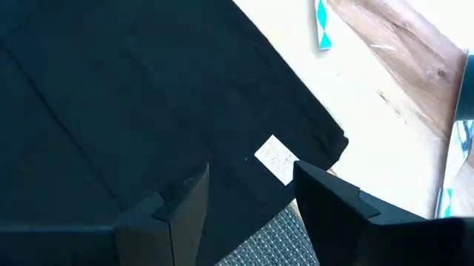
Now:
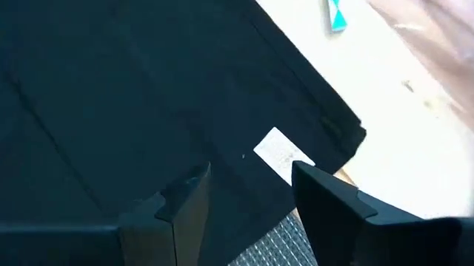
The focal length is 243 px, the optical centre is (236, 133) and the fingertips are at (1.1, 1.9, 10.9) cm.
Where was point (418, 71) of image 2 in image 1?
[389, 83]
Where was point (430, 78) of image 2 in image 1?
[400, 90]
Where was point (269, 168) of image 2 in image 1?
[268, 171]
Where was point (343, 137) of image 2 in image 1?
[329, 144]
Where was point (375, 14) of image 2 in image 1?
[355, 35]
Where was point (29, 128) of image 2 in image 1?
[50, 128]
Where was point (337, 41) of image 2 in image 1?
[323, 59]
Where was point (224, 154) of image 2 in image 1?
[228, 157]
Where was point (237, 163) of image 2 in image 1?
[239, 165]
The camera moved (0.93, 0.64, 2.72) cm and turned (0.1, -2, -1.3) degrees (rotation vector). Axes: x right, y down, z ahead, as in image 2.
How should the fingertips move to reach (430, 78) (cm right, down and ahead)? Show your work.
In image 1: (400, 90)
Lens distortion: small
With the camera's turn undone = (400, 90) rotated by (-0.1, 2, 1.3) degrees = (414, 93)
Parallax in x = 414 - 430 = -16 px
Pixels from centre = 414 - 236 = 178 px
Depth = (focal length * move right - pixels from centre * move ahead) / parallax = (243 * 0.93 - 178 * 2.72) / (-16) = (225.99 - 484.16) / (-16) = -258.17 / (-16) = 16.1 cm
Right of the camera ~ 13.1 cm
Down from the camera ~ -3.7 cm
Offset = (right, down, depth) - fingertips = (13.1, -3.7, 16.1) - (1.1, 1.9, 10.9) = (12.0, -5.6, 5.2) cm
Would closing now pinch that exact spot? no
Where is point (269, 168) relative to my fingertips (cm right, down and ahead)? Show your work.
In image 1: (268, 171)
Lens distortion: small
With the camera's turn undone = (268, 171) rotated by (-0.1, 2, 1.3) degrees = (276, 172)
Parallax in x = 276 - 269 = 7 px, too small to triangulate
Estimated depth ~ 19.3 cm
Right of the camera = (x - centre x) * depth / focal length = (269 - 236) * 19.3 / 243 = 2.6 cm
Down from the camera = (y - centre y) * depth / focal length = (168 - 133) * 19.3 / 243 = 2.8 cm
Offset = (right, down, depth) - fingertips = (2.6, 2.8, 19.3) - (1.1, 1.9, 10.9) = (1.5, 0.9, 8.4) cm
Would closing now pinch that exact spot? no
